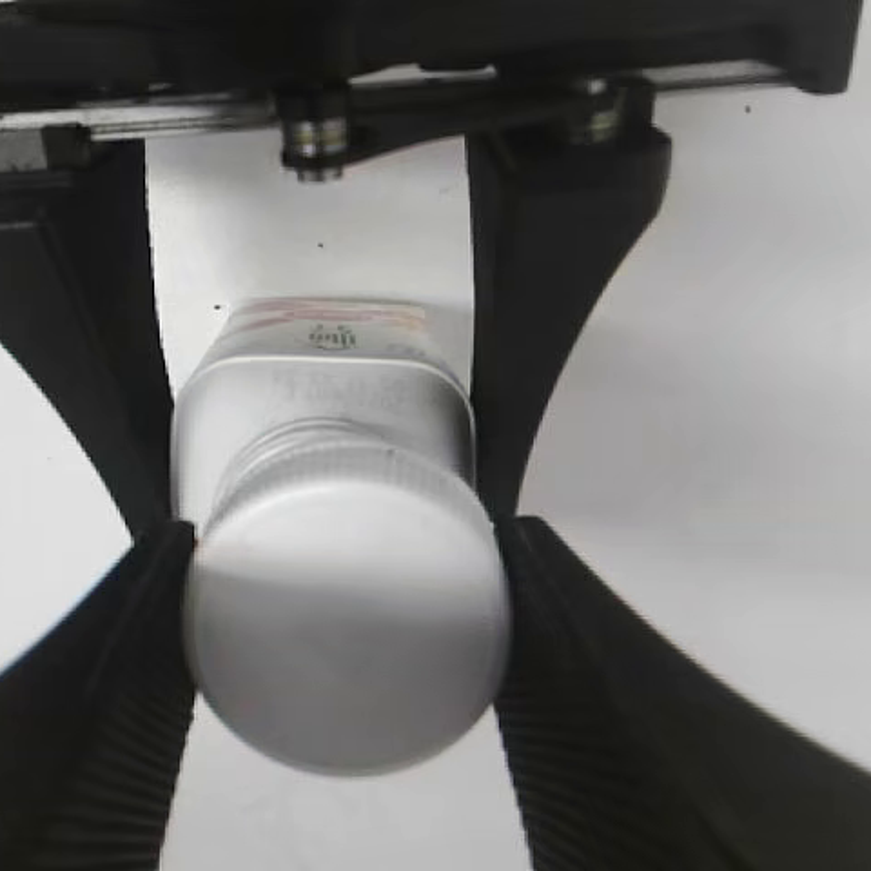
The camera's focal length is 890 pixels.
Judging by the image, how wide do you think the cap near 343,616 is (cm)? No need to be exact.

4 cm.

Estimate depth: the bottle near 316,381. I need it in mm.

160 mm.

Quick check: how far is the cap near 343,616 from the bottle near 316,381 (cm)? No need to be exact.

7 cm.

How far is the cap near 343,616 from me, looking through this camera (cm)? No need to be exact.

10 cm.

